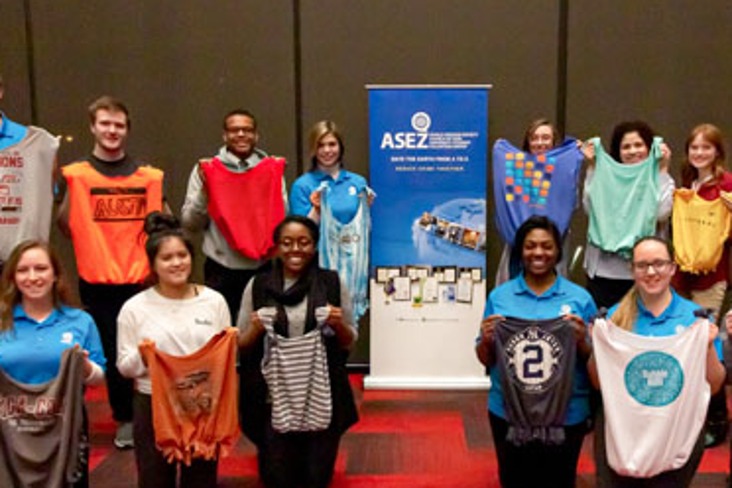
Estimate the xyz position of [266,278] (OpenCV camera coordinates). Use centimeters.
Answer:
(-42, 15, 315)

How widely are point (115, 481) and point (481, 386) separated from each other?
2398 mm

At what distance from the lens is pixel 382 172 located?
15.7ft

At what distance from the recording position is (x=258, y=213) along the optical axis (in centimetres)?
408

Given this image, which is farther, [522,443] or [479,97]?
[479,97]

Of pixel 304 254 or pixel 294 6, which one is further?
pixel 294 6

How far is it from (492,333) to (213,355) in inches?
43.5

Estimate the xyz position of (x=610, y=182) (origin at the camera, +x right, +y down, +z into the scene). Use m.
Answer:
(1.31, -0.32, 3.79)

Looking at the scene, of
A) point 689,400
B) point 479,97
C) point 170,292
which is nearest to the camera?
point 689,400

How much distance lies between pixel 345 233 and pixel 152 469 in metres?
1.89

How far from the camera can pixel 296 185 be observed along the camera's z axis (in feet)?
14.4

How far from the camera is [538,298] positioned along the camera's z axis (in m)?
2.94

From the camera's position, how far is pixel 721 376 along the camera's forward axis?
257 cm

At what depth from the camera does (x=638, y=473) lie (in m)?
2.59

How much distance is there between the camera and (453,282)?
4.80 m

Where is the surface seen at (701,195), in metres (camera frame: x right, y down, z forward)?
(1.68, -0.24, 3.51)

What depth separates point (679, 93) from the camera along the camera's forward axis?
5060mm

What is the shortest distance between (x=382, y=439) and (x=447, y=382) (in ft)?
3.60

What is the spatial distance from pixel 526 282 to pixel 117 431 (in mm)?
2384

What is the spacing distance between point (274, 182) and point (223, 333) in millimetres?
1407

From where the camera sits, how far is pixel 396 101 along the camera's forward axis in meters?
4.76

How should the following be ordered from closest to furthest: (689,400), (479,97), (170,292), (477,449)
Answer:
(689,400), (170,292), (477,449), (479,97)

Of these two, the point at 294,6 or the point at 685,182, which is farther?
the point at 294,6
